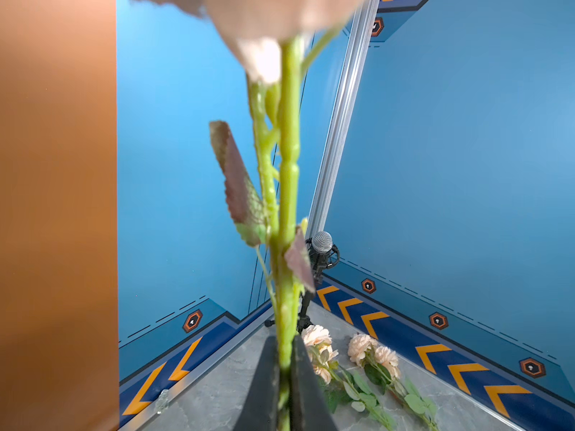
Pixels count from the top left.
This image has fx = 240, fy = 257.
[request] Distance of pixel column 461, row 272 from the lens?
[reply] 63cm.
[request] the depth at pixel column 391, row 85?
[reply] 65cm.
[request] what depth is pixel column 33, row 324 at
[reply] 27cm.
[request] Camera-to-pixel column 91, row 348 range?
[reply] 34cm.
